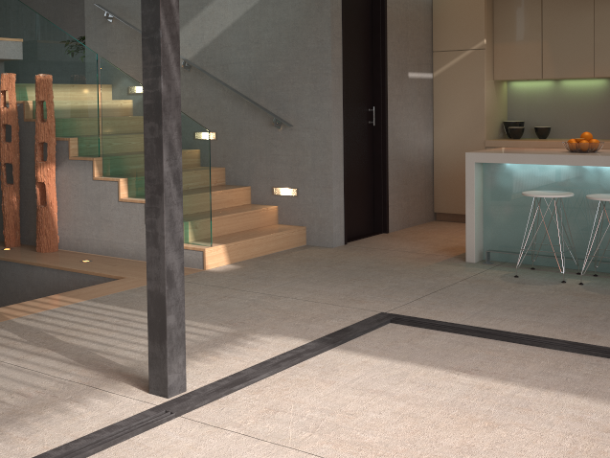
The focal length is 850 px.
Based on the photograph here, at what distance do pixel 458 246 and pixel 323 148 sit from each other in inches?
59.4

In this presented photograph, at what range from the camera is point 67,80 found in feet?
25.0

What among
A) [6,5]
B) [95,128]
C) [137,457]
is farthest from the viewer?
[6,5]

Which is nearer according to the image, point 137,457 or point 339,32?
point 137,457

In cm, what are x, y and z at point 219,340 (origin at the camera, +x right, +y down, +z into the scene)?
(-48, 62, 482)

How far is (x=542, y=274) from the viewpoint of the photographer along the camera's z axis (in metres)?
6.56

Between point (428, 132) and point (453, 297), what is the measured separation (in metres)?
3.72

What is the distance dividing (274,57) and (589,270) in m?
3.36

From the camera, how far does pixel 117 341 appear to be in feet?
15.8

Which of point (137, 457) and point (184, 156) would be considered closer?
point (137, 457)

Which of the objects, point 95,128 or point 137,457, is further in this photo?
point 95,128

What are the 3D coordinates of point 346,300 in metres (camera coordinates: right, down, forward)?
(0.27, 0.47, 5.76)

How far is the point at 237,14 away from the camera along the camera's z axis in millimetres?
8077

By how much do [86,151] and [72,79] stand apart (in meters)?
0.69

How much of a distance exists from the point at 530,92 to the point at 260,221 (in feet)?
11.4

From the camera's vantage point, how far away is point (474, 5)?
29.0 ft

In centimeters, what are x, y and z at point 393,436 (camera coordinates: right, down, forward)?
(35, 83, 353)

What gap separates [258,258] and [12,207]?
2.47 metres

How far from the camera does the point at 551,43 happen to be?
8673mm

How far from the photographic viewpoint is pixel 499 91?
30.2 ft

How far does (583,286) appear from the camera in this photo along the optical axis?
20.2 feet

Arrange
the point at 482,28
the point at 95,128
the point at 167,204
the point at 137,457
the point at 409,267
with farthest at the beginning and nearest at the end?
the point at 482,28
the point at 95,128
the point at 409,267
the point at 167,204
the point at 137,457

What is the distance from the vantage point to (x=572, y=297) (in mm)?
5812
